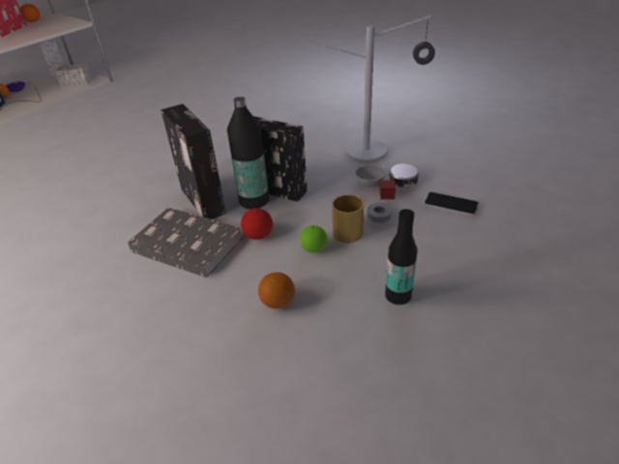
**Question:** If I'm looking through this camera, how far away is the bottle at pixel (x=401, y=261)?
**Answer:** About 0.97 meters.

**Question:** Which is nearer to us in this shot, the bowl at pixel (x=369, y=175) or the book at pixel (x=186, y=241)?
**Answer:** The book.

**Question:** Which is closer to where the photo was taken from, point (x=316, y=251) or point (x=385, y=198)?
**Answer:** Point (x=316, y=251).

**Question:** the depth at the box at pixel (x=283, y=159)?
**Answer:** About 1.30 meters.

**Question:** What is the distance between the camera and point (x=228, y=312)?
**Answer:** About 1.05 meters.

**Question:** Pick the farther one: point (x=178, y=144) or point (x=615, y=87).
**Answer:** Point (x=615, y=87).

